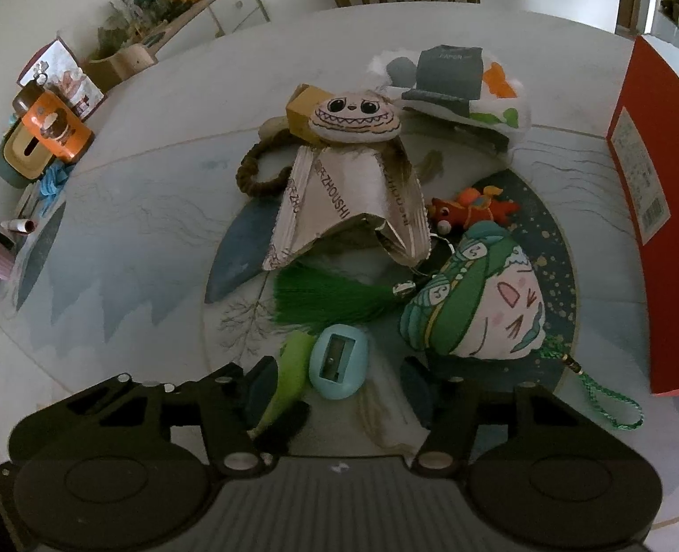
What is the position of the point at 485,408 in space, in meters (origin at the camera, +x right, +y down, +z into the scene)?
(0.040, 0.036, 0.080)

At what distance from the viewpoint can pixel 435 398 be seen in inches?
3.48

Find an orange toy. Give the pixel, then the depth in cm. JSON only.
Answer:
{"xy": [471, 208], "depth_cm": 19.1}

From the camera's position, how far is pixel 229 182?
282 millimetres

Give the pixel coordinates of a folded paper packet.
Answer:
(342,206)

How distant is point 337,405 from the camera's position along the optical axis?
0.169 m

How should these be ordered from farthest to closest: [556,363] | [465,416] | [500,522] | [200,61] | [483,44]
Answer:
[200,61], [483,44], [556,363], [465,416], [500,522]

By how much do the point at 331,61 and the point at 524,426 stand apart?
15.17 inches

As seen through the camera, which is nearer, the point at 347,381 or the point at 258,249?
the point at 347,381

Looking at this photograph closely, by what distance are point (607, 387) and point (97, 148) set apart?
0.686m

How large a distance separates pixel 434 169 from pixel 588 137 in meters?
0.153

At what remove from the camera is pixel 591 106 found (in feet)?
0.725

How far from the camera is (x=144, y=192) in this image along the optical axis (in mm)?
312

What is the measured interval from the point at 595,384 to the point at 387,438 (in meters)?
0.122

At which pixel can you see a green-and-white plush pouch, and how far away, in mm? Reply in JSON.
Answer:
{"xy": [480, 299], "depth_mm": 137}

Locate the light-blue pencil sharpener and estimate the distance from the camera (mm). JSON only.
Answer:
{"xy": [339, 366], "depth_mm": 165}

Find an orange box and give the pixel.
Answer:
[657, 193]

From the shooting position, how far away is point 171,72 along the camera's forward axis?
0.454 metres

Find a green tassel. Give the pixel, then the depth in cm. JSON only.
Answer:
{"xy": [325, 295], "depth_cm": 19.5}

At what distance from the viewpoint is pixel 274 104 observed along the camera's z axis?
1.026ft

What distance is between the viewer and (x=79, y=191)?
0.361 m

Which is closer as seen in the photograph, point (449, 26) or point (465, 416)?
point (465, 416)

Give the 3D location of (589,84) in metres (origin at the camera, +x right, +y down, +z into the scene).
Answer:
(0.267, -0.214, 0.235)
